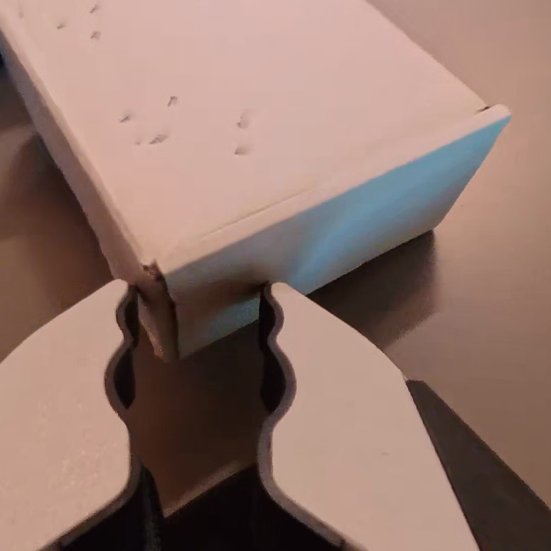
Q1. In this picture, how far from the camera is pixel x=389, y=228?
(a) 0.077 m
(b) 0.163 m
(c) 0.037 m
A1. (b)

Q2. For this image, determine the depth of pixel x=165, y=310.
(a) 0.189 m
(b) 0.424 m
(c) 0.126 m
(d) 0.283 m
A2. (c)

Q3. Where along the depth axis is pixel x=451, y=483, counting from the camera?
(a) 0.131 m
(b) 0.076 m
A3. (b)

Q4. What's the front-to-back distance from pixel x=359, y=480 to pixel x=253, y=64, relative to the camera?
(a) 0.078 m
(b) 0.051 m
A4. (a)

